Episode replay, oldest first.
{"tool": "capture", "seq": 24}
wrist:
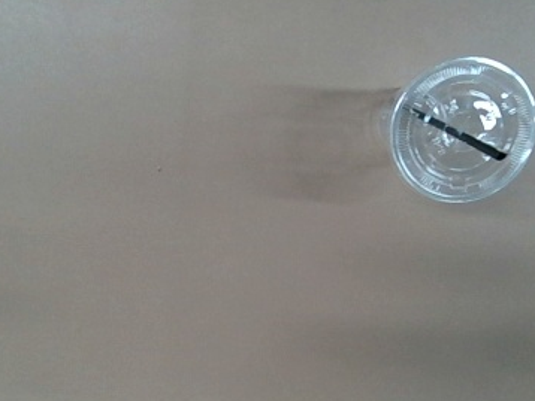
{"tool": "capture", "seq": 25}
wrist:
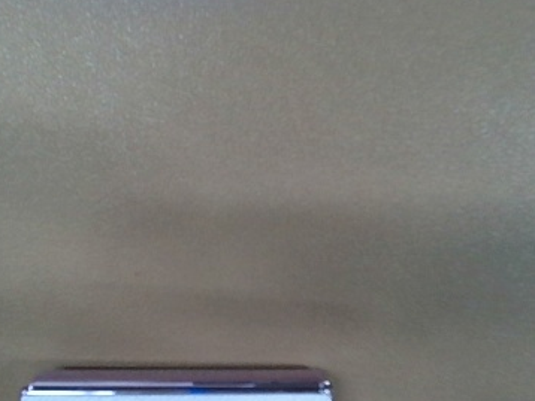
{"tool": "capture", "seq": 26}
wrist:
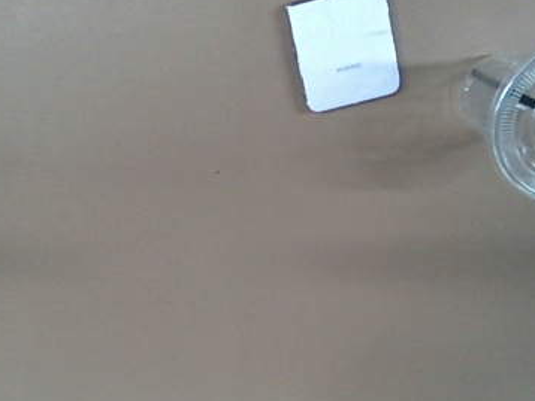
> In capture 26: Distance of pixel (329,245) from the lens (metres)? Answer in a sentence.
I'd estimate 0.524 m.
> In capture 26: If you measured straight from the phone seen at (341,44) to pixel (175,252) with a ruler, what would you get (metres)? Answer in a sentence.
My estimate is 0.230 m.
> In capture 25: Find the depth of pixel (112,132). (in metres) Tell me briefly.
Approximately 0.139 m.
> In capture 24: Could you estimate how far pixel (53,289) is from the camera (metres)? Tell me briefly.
Looks like 0.564 m.
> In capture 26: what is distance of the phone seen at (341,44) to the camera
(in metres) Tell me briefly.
0.469 m or so.
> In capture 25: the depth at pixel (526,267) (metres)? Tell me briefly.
0.145 m.
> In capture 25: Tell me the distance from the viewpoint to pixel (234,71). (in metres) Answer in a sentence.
The camera is 0.139 m from pixel (234,71).
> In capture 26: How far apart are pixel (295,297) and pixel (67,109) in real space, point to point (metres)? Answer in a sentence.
The distance is about 0.264 m.
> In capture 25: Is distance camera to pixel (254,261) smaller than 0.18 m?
yep
